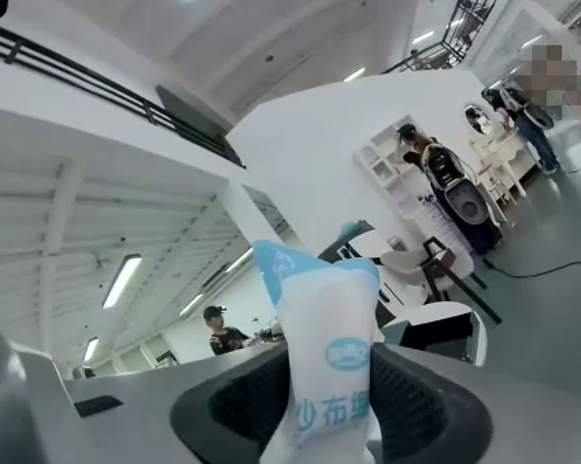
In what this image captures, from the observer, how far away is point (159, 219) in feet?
8.262

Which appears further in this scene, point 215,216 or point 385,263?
point 215,216

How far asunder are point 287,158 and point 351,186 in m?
1.101

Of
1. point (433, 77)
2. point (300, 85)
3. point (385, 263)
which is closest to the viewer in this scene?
point (385, 263)

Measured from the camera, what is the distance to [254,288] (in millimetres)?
5700

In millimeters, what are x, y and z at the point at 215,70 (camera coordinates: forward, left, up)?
(4529, 2009, 4018)

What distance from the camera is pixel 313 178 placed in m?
3.043

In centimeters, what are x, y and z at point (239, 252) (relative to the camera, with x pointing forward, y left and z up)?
(517.1, 127.6, -50.0)

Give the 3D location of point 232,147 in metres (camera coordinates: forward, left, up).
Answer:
(3.554, 1.044, 1.477)

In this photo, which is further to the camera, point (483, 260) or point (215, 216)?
point (215, 216)

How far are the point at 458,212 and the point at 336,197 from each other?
166.6 centimetres

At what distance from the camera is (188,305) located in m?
5.328

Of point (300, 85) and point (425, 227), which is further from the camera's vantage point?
point (300, 85)

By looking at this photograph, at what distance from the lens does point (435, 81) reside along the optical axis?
8.165 feet

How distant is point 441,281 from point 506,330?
534mm

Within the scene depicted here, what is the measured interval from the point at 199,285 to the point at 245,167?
3.515m

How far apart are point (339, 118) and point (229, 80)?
3.966 m

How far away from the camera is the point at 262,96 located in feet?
20.049

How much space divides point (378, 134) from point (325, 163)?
2.862ft

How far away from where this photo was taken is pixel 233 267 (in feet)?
17.616

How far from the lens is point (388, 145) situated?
8.456ft

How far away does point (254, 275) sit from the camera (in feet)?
18.601

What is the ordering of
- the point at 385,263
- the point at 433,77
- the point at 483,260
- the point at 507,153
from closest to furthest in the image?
the point at 385,263, the point at 483,260, the point at 507,153, the point at 433,77
